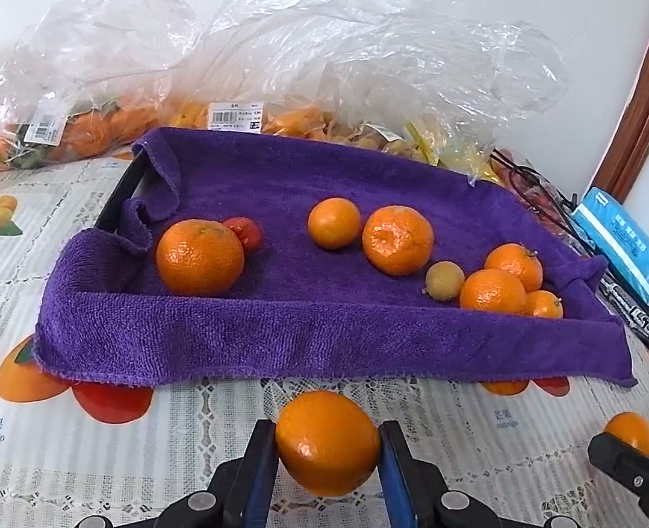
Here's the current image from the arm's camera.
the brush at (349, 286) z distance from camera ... not visible
closer to viewer the surface at (614, 259) vs the surface at (243, 150) ... the surface at (243, 150)
deeper object, the surface at (562, 468) vs the small yellowish fruit at (443, 279) ... the small yellowish fruit at (443, 279)
depth of the purple towel at (309, 327) ... 140 mm
d(the surface at (367, 356), the surface at (583, 219)) ... 416 mm
